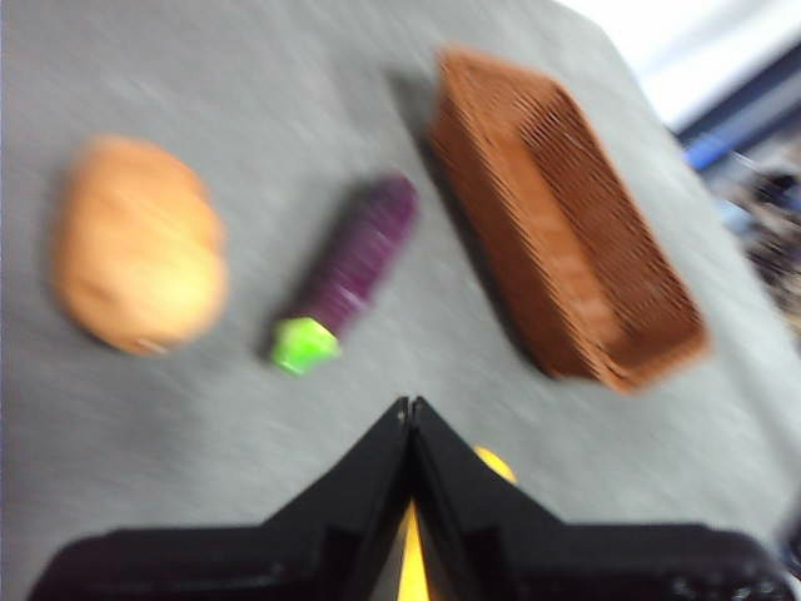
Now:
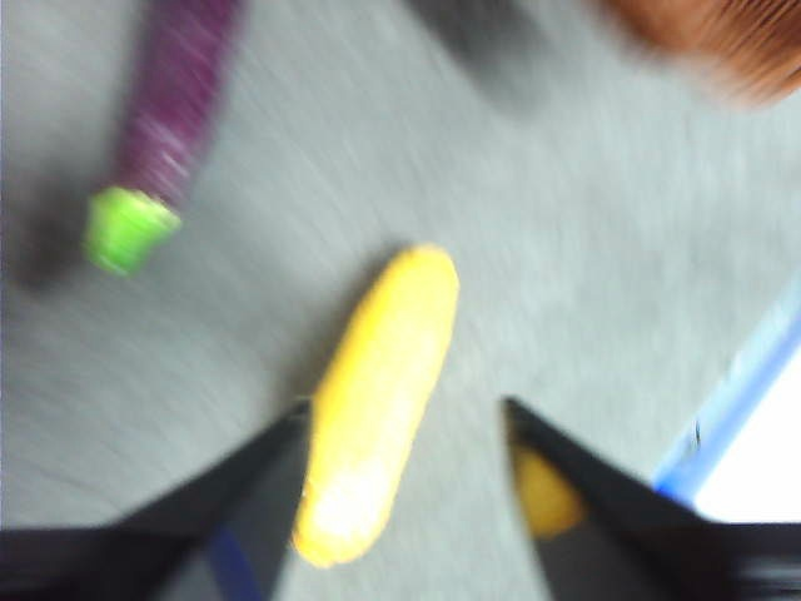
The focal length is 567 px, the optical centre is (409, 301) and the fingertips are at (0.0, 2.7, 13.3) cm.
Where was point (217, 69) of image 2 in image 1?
[383, 261]
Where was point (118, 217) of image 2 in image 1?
[304, 335]
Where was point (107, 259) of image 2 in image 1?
[287, 363]
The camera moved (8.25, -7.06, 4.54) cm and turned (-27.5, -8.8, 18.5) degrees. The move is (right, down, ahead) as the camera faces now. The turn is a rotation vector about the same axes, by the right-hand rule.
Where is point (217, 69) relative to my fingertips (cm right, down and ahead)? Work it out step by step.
Match in image 1: (383, 261)
Lens distortion: small
Corrected for the turn = (383, 261) rotated by (27.5, 8.8, -18.5) degrees = (411, -45)
Shift in x = 411 - 217 = 194 px
Pixels from centre = 411 - 409 = 2 px
Depth = (focal length · move right - pixels from centre · move ahead) / shift = (567 · 8.25 - 2 · 4.54) / 194 = (4677.75 - 9.08) / 194 = 4668.67 / 194 = 24.1 cm
Right of the camera = (x - centre x) · depth / focal length = (217 - 409) · 24.1 / 567 = -8.2 cm
Down from the camera = (y - centre y) · depth / focal length = (69 - 301) · 24.1 / 567 = -9.9 cm
From the fingertips = (right, down, depth) - fingertips = (-8.2, -9.9, 24.1) - (0.0, 2.7, 13.3) = (-8.2, -12.6, 10.8) cm
Between the fingers? no
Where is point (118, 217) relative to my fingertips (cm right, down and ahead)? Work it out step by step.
Match in image 1: (304, 335)
Lens distortion: small
Corrected for the turn = (304, 335) rotated by (27.5, 8.8, -18.5) degrees = (359, 75)
Shift in x = 359 - 118 = 241 px
Pixels from centre = 359 - 409 = -50 px
Depth = (focal length · move right - pixels from centre · move ahead) / shift = (567 · 8.25 - (-50) · 4.54) / 241 = (4677.75 - (-227)) / 241 = 4904.75 / 241 = 20.4 cm
Right of the camera = (x - centre x) · depth / focal length = (118 - 409) · 20.4 / 567 = -10.5 cm
Down from the camera = (y - centre y) · depth / focal length = (217 - 301) · 20.4 / 567 = -3.0 cm
From the fingertips = (right, down, depth) - fingertips = (-10.5, -3.0, 20.4) - (0.0, 2.7, 13.3) = (-10.5, -5.7, 7.1) cm
Between the fingers? no
